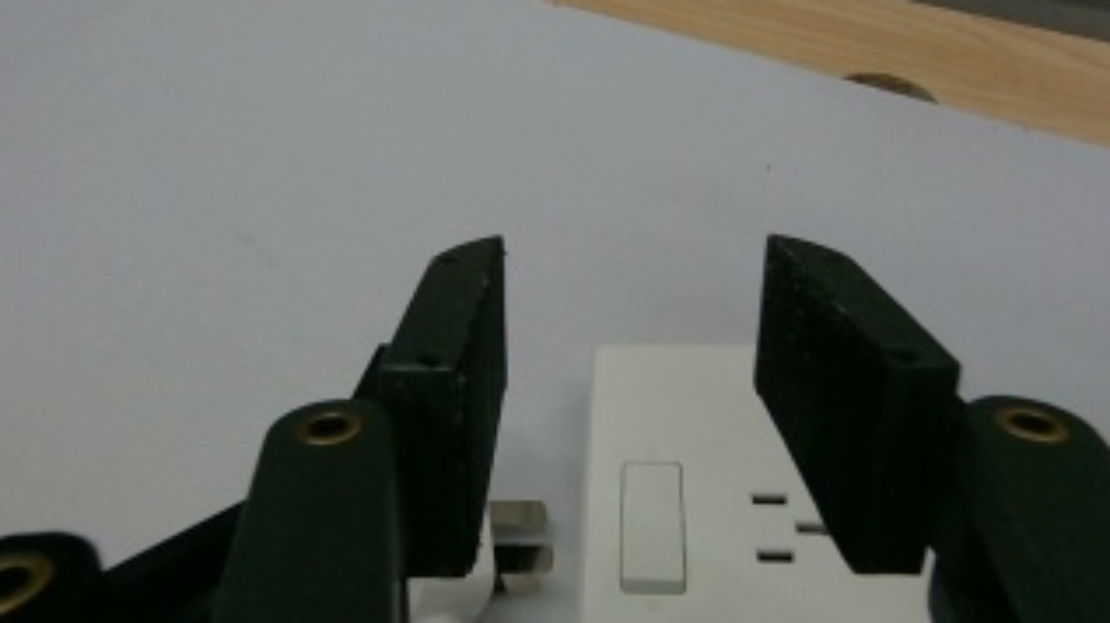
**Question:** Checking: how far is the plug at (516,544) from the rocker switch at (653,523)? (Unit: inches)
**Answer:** 1.3 inches

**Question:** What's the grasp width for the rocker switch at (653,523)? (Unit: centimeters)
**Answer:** 1.4 centimeters

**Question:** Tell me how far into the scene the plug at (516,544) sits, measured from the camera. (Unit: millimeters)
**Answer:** 179 millimeters

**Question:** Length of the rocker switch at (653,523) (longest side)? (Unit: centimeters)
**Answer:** 2.8 centimeters

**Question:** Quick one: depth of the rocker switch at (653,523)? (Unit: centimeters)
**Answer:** 17.0 centimeters

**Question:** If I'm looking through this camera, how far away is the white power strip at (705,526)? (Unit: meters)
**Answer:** 0.170 meters

